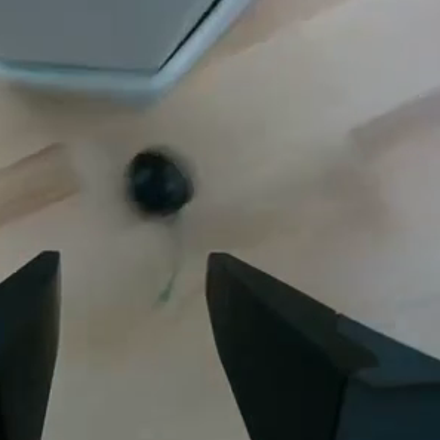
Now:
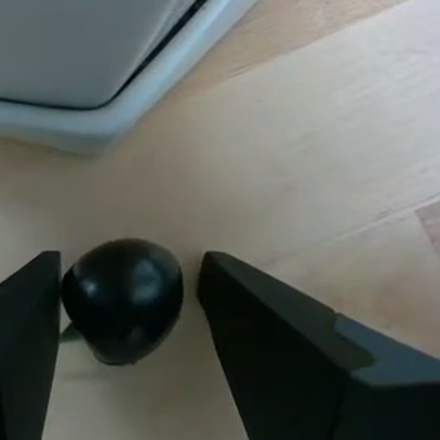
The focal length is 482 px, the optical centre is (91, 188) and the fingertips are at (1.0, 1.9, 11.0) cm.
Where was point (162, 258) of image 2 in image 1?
[181, 166]
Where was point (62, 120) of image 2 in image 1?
[128, 83]
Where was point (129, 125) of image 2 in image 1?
[168, 83]
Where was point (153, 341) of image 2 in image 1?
[177, 207]
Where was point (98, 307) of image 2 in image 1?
[142, 191]
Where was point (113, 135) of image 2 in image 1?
[159, 91]
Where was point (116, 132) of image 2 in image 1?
[161, 89]
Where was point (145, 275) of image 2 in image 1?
[171, 175]
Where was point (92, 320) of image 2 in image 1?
[141, 195]
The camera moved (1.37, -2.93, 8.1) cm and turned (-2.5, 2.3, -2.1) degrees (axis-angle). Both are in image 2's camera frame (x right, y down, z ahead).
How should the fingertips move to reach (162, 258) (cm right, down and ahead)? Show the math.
Match in image 1: (181, 166)
Lens distortion: small
With the camera's turn undone = (181, 166) rotated by (2.5, -2.3, 2.1) degrees = (162, 148)
Parallax in y = 148 - 258 = -110 px
Pixels from centre = 148 - 188 = -40 px
Depth = (focal length × move down - pixels from centre × move ahead) / parallax = (482 × (-2.93) - (-40) × 8.1) / (-110) = (-1412.26 - (-324)) / (-110) = -1088.26 / (-110) = 9.9 cm
Right of the camera = (x - centre x) × depth / focal length = (162 - 91) × 9.9 / 482 = 1.5 cm
Down from the camera = (y - centre y) × depth / focal length = (258 - 188) × 9.9 / 482 = 1.4 cm
Offset = (right, down, depth) - fingertips = (1.5, 1.4, 9.9) - (1.0, 1.9, 11.0) = (0.5, -0.5, -1.1) cm
Between the fingers? yes
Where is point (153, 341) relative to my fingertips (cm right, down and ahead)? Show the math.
Match in image 1: (177, 207)
Lens distortion: small
With the camera's turn undone = (177, 207) rotated by (2.5, -2.3, 2.1) degrees = (157, 189)
Parallax in y = 189 - 341 = -152 px
Pixels from centre = 189 - 188 = 1 px
Depth = (focal length × move down - pixels from centre × move ahead) / parallax = (482 × (-2.93) - 1 × 8.1) / (-152) = (-1412.26 - 8.1) / (-152) = -1420.36 / (-152) = 9.3 cm
Right of the camera = (x - centre x) × depth / focal length = (153 - 91) × 9.3 / 482 = 1.2 cm
Down from the camera = (y - centre y) × depth / focal length = (341 - 188) × 9.3 / 482 = 3.0 cm
Offset = (right, down, depth) - fingertips = (1.2, 3.0, 9.3) - (1.0, 1.9, 11.0) = (0.2, 1.1, -1.7) cm
Between the fingers? yes
